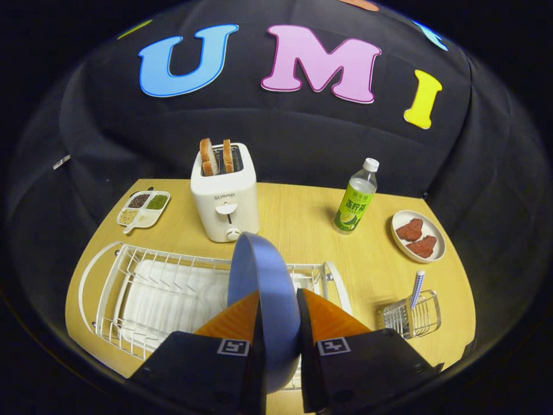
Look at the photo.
1. Which is farther from the spot the photo was taken from, the spoon at <417, 288> or the spot at <274, 184>?
the spot at <274, 184>
2. Which is farther from the spot the photo was taken from, the spot at <216, 334> or the spot at <381, 298>?
the spot at <381, 298>
3. Which is farther from the spot the photo was taken from, the spot at <310, 125> or the spot at <220, 222>?
the spot at <310, 125>
4. Which is farther from the spot the photo was taken from, the spot at <242, 195> or the spot at <259, 341>?
the spot at <242, 195>
